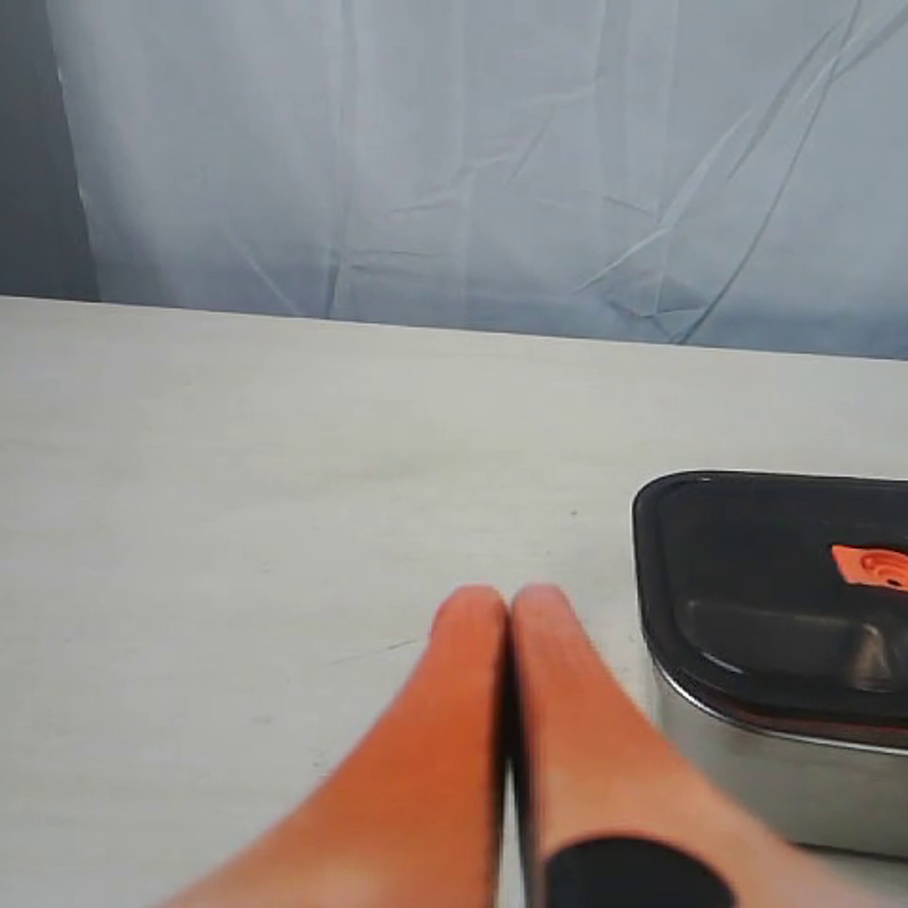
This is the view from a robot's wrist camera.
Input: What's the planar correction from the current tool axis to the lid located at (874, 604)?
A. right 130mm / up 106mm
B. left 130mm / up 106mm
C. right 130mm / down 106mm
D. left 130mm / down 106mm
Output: C. right 130mm / down 106mm
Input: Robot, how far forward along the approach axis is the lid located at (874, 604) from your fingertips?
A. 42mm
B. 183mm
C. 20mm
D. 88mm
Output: B. 183mm
